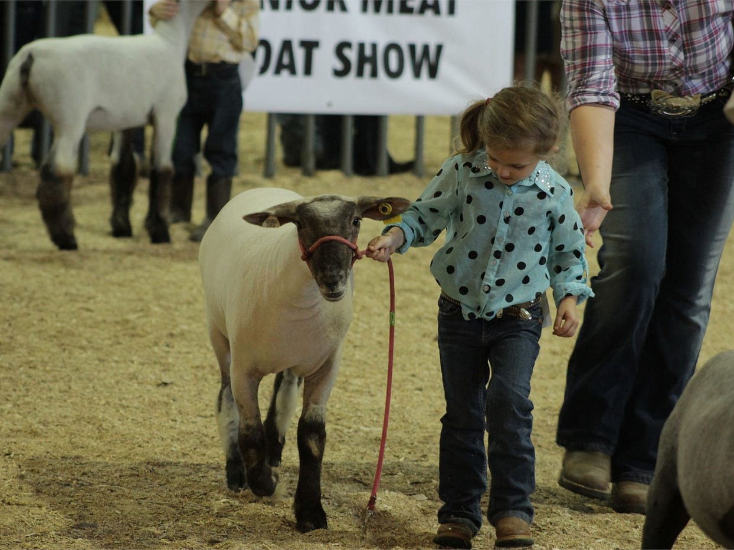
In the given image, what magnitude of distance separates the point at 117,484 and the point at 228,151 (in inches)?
291

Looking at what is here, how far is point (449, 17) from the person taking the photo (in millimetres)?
17026

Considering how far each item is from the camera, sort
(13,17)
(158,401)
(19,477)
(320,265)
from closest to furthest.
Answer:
(320,265) → (19,477) → (158,401) → (13,17)

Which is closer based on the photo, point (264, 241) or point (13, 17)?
point (264, 241)

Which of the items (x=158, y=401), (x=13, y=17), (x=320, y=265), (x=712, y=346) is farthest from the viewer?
(x=13, y=17)

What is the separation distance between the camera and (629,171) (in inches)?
274

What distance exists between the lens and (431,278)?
13811 mm

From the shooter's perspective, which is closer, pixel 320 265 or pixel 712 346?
pixel 320 265

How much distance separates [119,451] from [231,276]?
139 cm

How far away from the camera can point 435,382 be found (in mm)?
10182

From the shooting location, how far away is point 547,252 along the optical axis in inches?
250

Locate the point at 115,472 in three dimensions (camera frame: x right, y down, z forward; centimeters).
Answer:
(-97, 76, 750)

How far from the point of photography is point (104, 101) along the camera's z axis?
13.1 meters

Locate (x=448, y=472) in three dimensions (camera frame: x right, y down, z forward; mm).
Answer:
(268, 652, 6416)

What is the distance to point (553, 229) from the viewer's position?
6.32 metres

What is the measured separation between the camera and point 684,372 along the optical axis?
7.29m

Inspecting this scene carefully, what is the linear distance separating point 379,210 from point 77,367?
401 cm

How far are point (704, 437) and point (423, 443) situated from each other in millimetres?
4104

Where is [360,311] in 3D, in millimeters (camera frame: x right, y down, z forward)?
(-43, 231, 12265)

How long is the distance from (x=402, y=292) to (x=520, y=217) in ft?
22.5

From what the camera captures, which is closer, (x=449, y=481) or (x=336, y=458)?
(x=449, y=481)

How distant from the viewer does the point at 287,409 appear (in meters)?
7.70

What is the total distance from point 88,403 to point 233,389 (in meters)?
2.34
